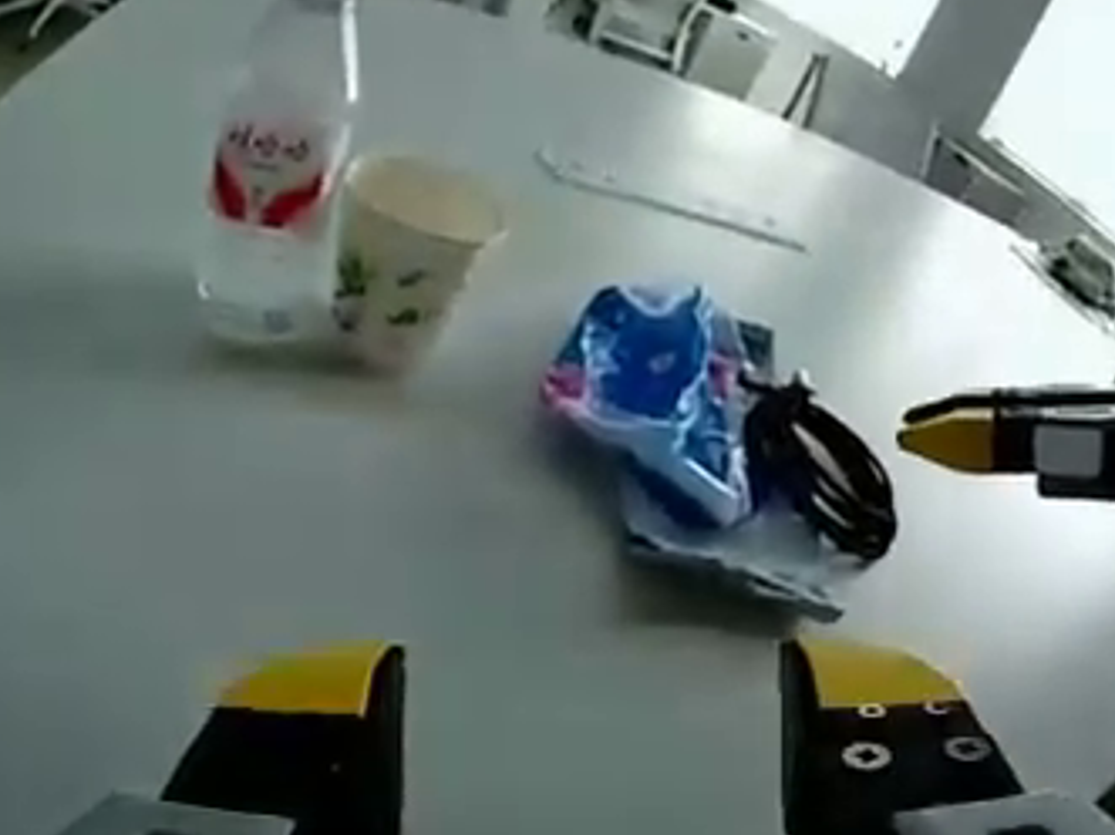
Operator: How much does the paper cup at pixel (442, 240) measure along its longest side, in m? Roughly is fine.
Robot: approx. 0.09 metres
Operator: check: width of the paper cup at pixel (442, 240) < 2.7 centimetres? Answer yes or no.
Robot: no
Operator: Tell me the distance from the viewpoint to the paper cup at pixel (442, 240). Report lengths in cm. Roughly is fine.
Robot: approx. 27 centimetres
